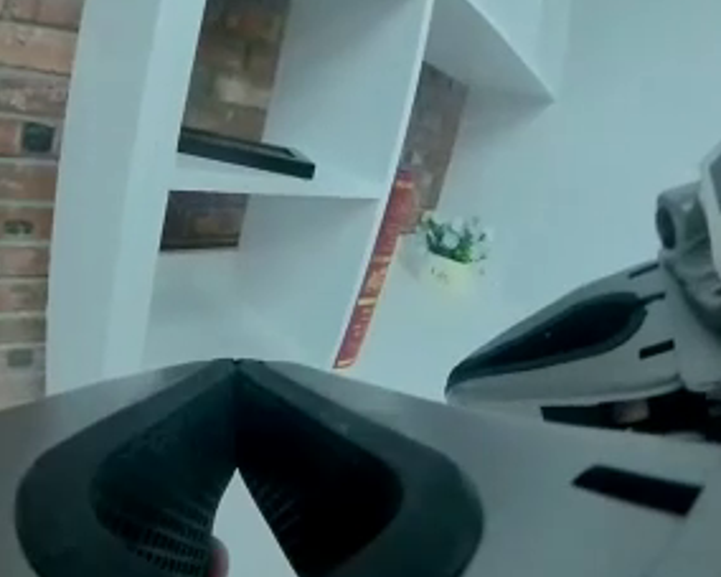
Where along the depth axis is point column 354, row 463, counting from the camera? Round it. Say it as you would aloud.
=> Eight centimetres.
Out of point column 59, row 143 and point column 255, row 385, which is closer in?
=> Point column 255, row 385.
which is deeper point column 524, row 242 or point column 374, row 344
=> Point column 524, row 242.
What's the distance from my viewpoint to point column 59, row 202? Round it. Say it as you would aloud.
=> Thirty-two centimetres.
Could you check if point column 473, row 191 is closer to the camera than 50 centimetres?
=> No.
